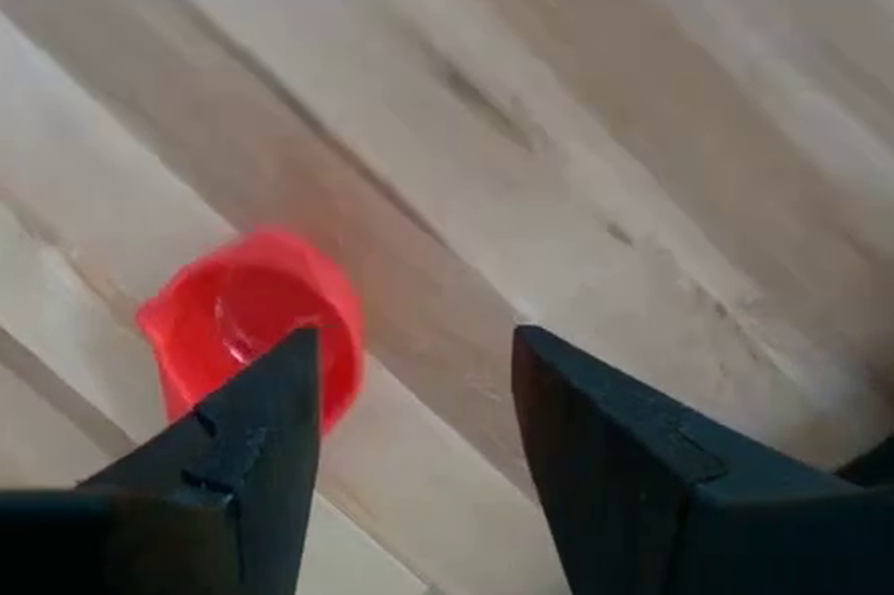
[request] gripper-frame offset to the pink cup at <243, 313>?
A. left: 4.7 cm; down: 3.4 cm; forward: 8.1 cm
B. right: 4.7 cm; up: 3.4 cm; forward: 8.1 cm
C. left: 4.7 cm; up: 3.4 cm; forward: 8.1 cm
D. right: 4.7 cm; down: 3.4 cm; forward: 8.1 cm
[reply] A. left: 4.7 cm; down: 3.4 cm; forward: 8.1 cm
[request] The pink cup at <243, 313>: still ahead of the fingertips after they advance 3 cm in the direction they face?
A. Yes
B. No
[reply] A. Yes
